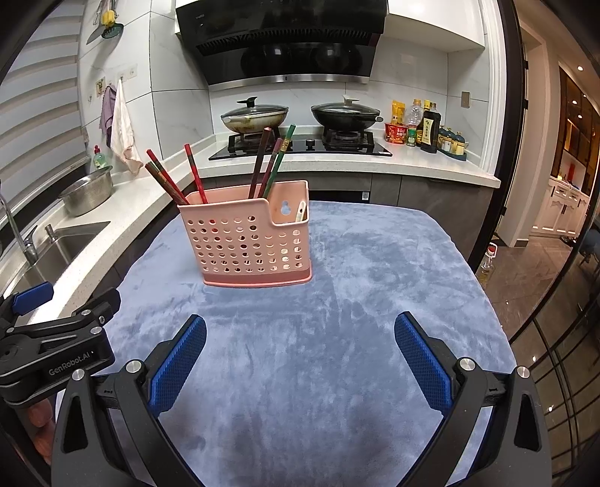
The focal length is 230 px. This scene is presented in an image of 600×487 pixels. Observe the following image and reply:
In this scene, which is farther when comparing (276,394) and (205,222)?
(205,222)

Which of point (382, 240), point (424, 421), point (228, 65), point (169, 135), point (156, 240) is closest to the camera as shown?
point (424, 421)

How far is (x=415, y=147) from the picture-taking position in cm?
103.8

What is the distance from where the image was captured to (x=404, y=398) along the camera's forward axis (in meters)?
0.20

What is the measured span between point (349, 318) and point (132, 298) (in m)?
0.38

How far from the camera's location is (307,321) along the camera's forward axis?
0.30m

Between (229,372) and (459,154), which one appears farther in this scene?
(459,154)

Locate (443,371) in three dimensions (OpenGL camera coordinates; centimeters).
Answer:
(4.9, -4.1, -6.1)

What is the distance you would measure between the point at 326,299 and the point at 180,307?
0.23 m

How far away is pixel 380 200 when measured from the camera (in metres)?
0.87

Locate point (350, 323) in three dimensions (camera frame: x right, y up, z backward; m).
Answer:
(0.065, -0.095, -0.296)

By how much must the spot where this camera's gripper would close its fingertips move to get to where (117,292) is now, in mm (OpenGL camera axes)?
(-139, 6, -3)

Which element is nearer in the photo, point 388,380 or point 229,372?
point 388,380

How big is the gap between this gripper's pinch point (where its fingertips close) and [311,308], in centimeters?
19.6

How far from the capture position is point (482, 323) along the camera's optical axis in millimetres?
260

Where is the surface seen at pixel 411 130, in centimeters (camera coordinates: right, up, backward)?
(59.1, 65.3, -102.7)

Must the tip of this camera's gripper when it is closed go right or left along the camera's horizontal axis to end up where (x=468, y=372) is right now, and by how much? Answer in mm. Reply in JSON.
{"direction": "right", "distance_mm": 55}

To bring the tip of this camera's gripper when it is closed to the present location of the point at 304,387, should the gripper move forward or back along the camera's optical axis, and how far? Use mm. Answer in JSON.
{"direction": "forward", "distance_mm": 101}

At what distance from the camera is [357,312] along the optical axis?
1.012 ft

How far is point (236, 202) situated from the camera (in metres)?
0.28

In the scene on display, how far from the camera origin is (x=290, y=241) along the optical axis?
32.5 centimetres

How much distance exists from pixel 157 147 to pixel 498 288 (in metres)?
2.23

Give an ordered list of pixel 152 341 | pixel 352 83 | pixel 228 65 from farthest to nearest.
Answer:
pixel 352 83
pixel 228 65
pixel 152 341

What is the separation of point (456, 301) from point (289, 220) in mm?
300

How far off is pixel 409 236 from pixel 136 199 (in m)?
0.78

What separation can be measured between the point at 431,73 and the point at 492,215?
91.7cm

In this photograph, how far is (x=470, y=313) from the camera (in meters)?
0.28
